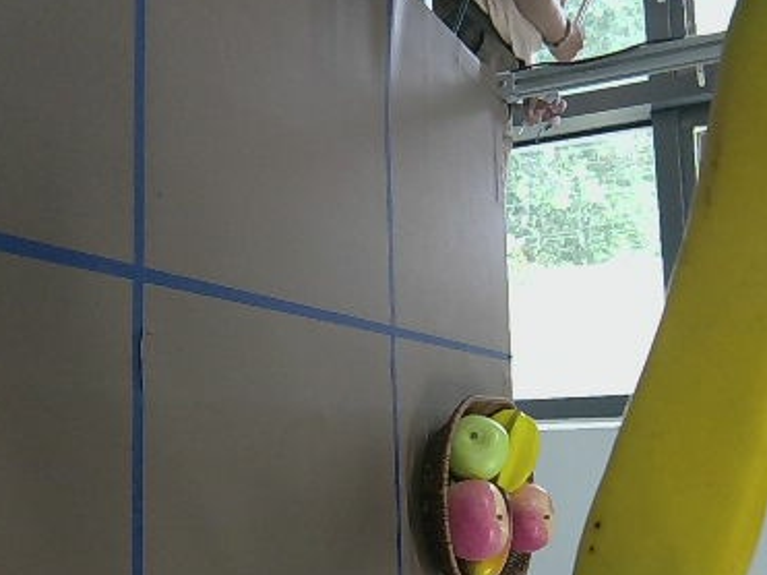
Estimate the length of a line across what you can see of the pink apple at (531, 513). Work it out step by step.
Actual span ~ 8.0 cm
Edges: (531, 482), (531, 551)
Span in the image = 551 - 482 = 69 px
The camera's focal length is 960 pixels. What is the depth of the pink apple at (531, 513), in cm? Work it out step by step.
Depth = focal length * actual span / span in the image = 960 * 8.0 / 69 = 111.3 cm
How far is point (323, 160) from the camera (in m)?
0.872
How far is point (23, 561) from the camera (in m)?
0.522
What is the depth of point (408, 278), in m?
1.030
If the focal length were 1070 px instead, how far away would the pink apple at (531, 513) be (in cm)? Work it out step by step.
Depth = focal length * actual span / span in the image = 1070 * 8.0 / 69 = 124.1 cm
